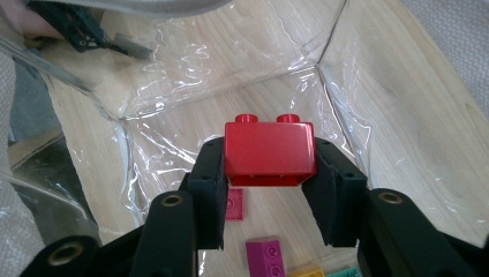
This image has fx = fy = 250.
### Estimate depth: the red brick.
A: 16.6 centimetres
B: 9.1 centimetres
B: 9.1 centimetres

### Ignore everything else; how wide is the red brick?
A: 3.3 centimetres
B: 1.6 centimetres
A: 3.3 centimetres

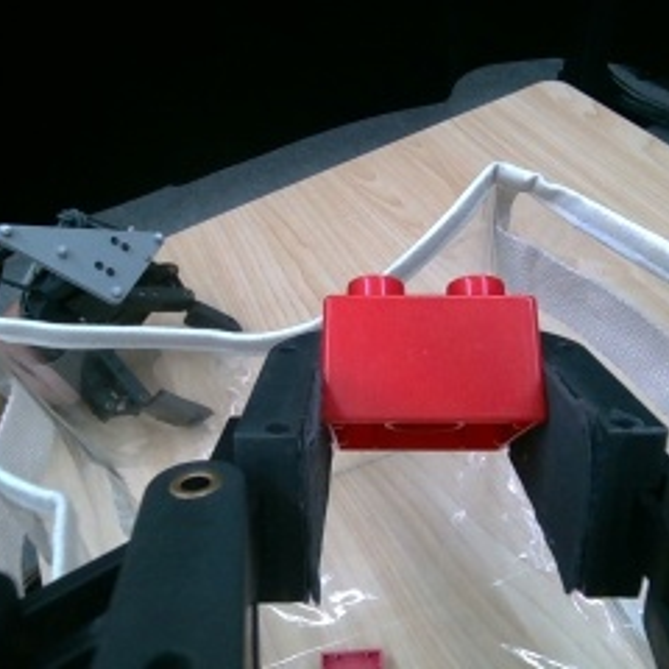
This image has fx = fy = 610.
### Estimate depth: the glossy red two-stud plastic brick.
A: 17.9 centimetres
B: 9.2 centimetres
B: 9.2 centimetres

### Ignore everything else; how wide is the glossy red two-stud plastic brick?
A: 3.3 centimetres
B: 1.5 centimetres
A: 3.3 centimetres

